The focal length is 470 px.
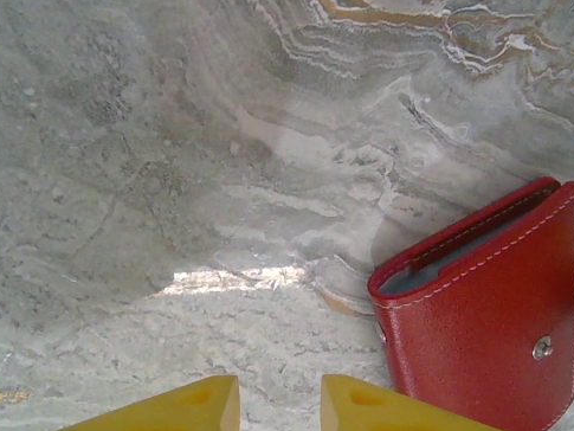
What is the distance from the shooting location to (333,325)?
13.6 cm

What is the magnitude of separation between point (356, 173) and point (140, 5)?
63mm

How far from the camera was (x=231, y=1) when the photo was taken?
91 millimetres

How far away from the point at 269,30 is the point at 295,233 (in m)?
0.048

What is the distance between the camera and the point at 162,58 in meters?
0.089

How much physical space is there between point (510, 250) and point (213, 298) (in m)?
0.084

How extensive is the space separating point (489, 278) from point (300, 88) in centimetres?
7.6

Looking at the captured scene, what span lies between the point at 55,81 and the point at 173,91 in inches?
0.85

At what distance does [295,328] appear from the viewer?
0.130m

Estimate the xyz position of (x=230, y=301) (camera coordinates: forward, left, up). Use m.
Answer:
(0.117, 0.014, -0.022)

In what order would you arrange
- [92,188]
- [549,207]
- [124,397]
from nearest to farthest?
[92,188], [124,397], [549,207]

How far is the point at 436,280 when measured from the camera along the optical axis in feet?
0.412

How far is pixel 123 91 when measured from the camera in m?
0.088

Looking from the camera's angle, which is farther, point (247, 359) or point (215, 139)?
point (247, 359)

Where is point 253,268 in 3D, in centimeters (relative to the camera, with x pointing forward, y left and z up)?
(11.7, 0.8, -1.3)

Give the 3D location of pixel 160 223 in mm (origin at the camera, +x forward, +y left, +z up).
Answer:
(101, 28, -2)

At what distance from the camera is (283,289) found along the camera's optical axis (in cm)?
12.3

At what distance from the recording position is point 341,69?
0.107m

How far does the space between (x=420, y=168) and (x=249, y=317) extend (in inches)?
2.43

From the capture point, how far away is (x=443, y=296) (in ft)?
0.414

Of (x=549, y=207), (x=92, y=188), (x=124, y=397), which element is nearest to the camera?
(x=92, y=188)

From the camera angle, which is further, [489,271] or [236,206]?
[489,271]
